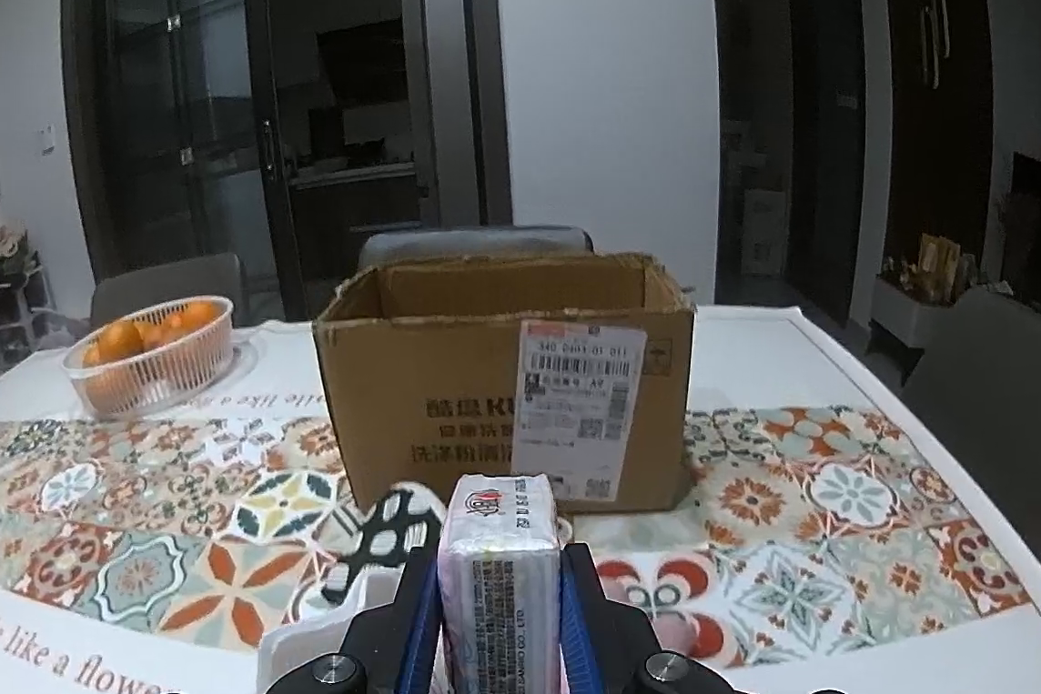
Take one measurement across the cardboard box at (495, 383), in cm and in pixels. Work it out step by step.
True size ≈ 22.6 cm
Edge pixels: (324, 383), (687, 383)
Size in pixels = 687 - 324 = 363 px
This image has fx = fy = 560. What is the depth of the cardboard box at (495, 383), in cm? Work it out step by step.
Distance = focal length * true size / size in pixels = 560 * 22.6 / 363 = 34.9 cm
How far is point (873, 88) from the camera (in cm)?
185.2
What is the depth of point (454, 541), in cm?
10.6
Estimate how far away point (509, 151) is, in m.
1.401
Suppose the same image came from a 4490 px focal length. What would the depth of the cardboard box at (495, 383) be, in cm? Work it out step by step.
Distance = focal length * true size / size in pixels = 4490 * 22.6 / 363 = 279.5 cm
